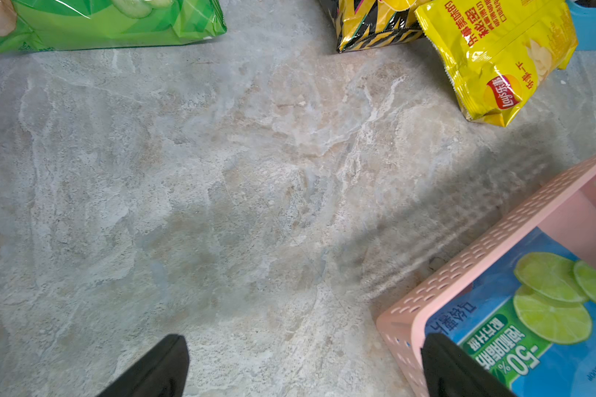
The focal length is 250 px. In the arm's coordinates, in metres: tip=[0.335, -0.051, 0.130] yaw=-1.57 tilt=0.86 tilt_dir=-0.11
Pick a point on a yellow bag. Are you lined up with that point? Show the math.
Yellow bag: pixel (501, 31)
Spot straight below the gripper: (287, 327)
Error right in the picture ≈ 0.236 m
Error up in the picture ≈ 0.291 m
Picture right, in the arm's axes = (cos(yaw), sin(yaw)) = (cos(-1.57), sin(-1.57)) = (0.001, -1.000)
Picture up, in the arm's axes = (-sin(yaw), cos(yaw)) = (1.000, 0.001)
Move = error right × picture right + error up × picture up = 0.236 × (0.001, -1.000) + 0.291 × (1.000, 0.001) = (0.291, -0.236) m
Target = tip + move = (0.335, -0.051) + (0.291, -0.236) = (0.626, -0.287) m
Length of the move = √(0.291² + (-0.236)²) = 0.375 m
Lined up (within 0.02 m)? 0.375 ≥ 0.02, so no
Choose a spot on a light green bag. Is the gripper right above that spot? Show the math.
Light green bag: pixel (36, 16)
Spot straight below the gripper: (287, 327)
Error right in the picture ≈ -0.227 m
Error up in the picture ≈ 0.236 m
Picture right, in the arm's axes = (cos(yaw), sin(yaw)) = (cos(-1.57), sin(-1.57)) = (0.001, -1.000)
Picture up, in the arm's axes = (-sin(yaw), cos(yaw)) = (1.000, 0.001)
Move = error right × picture right + error up × picture up = -0.227 × (0.001, -1.000) + 0.236 × (1.000, 0.001) = (0.236, 0.227) m
Target = tip + move = (0.335, -0.051) + (0.236, 0.227) = (0.571, 0.176) m
Length of the move = √(0.236² + 0.227²) = 0.327 m
Lined up (within 0.02 m)? 0.327 ≥ 0.02, so no
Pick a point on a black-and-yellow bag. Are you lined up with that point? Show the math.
Black-and-yellow bag: pixel (371, 8)
Spot straight below the gripper: (287, 327)
Error right in the picture ≈ 0.088 m
Error up in the picture ≈ 0.317 m
Picture right, in the arm's axes = (cos(yaw), sin(yaw)) = (cos(-1.57), sin(-1.57)) = (0.001, -1.000)
Picture up, in the arm's axes = (-sin(yaw), cos(yaw)) = (1.000, 0.001)
Move = error right × picture right + error up × picture up = 0.088 × (0.001, -1.000) + 0.317 × (1.000, 0.001) = (0.317, -0.088) m
Target = tip + move = (0.335, -0.051) + (0.317, -0.088) = (0.652, -0.139) m
Length of the move = √(0.317² + (-0.088)²) = 0.329 m
Lined up (within 0.02 m)? 0.329 ≥ 0.02, so no
